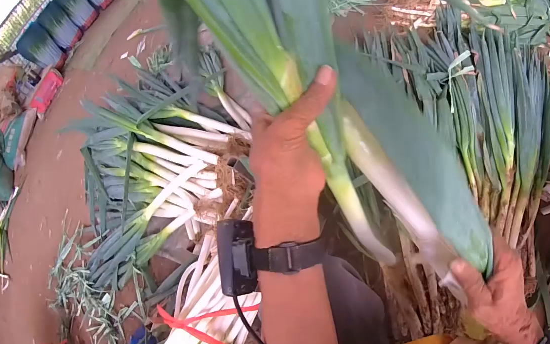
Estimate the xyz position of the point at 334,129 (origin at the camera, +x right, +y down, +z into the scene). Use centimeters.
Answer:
(5.3, -4.0, 28.0)

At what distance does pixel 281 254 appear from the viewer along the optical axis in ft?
0.82

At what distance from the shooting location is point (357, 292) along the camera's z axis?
1.058 feet

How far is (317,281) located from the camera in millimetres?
261

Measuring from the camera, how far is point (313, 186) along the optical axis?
268mm

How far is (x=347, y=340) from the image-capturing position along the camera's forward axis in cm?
27.7

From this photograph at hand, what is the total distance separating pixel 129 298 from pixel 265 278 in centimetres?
100.1

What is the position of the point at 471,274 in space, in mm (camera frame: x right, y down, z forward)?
(184, 96, 237)

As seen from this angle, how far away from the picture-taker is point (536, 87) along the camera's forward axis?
70.7 cm

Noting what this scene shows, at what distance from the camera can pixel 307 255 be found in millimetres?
256

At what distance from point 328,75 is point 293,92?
31 mm

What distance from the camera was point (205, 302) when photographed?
0.56 metres

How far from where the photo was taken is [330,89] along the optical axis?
0.796 feet

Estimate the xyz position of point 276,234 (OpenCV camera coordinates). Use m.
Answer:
(0.000, 0.051, 0.253)

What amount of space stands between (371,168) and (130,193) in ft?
3.32

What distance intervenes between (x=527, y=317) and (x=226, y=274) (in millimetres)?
314

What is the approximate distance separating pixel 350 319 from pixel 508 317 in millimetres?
169
